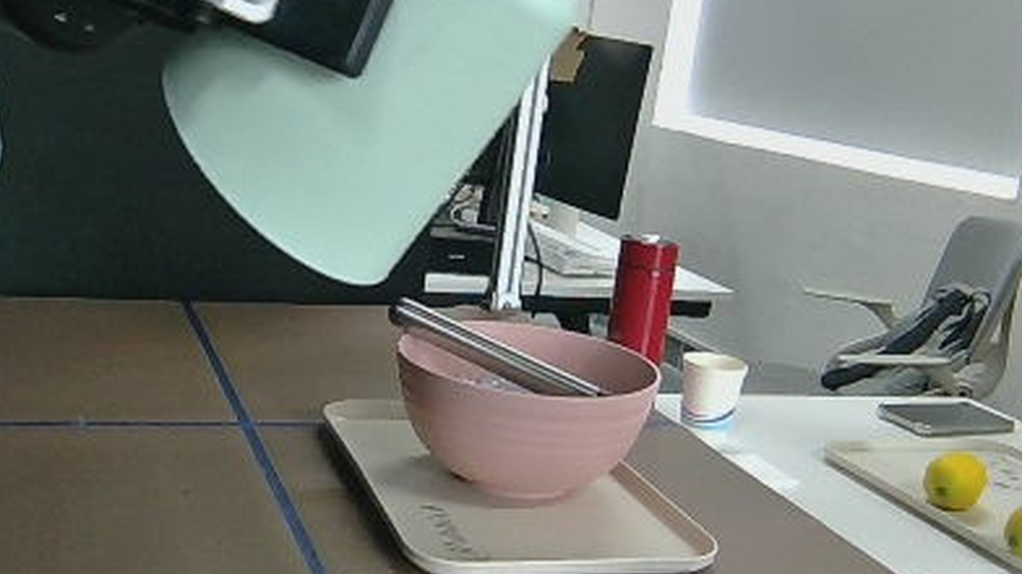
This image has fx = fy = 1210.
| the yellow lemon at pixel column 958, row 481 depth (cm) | 122.3 |
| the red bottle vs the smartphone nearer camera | red bottle |
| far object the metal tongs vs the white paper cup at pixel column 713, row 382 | white paper cup |
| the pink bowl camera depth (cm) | 83.1 |
